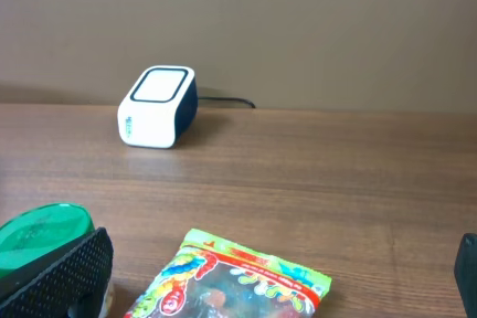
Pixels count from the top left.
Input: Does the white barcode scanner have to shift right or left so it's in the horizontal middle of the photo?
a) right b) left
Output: a
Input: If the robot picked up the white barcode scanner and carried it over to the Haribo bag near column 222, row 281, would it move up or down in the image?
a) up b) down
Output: b
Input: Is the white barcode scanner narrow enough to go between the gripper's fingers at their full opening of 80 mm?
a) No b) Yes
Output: a
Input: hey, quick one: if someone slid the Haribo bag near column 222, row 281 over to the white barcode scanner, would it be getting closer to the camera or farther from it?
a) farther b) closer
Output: a
